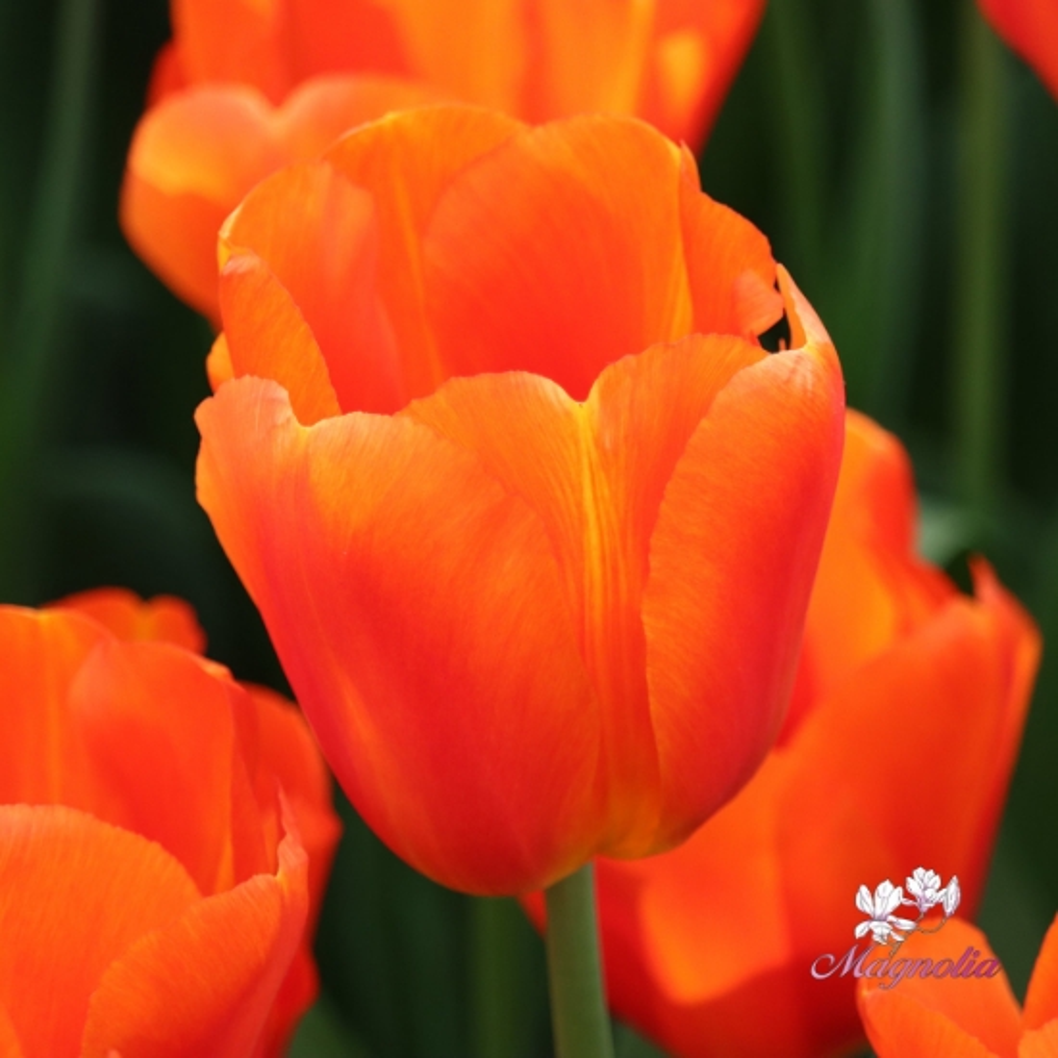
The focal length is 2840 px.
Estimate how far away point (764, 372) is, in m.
0.243
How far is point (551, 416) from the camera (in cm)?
24.8
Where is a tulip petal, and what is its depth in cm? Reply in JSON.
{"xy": [739, 568], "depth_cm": 24.9}
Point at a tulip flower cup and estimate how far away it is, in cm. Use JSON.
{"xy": [522, 481], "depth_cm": 25.3}
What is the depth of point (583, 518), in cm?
25.5
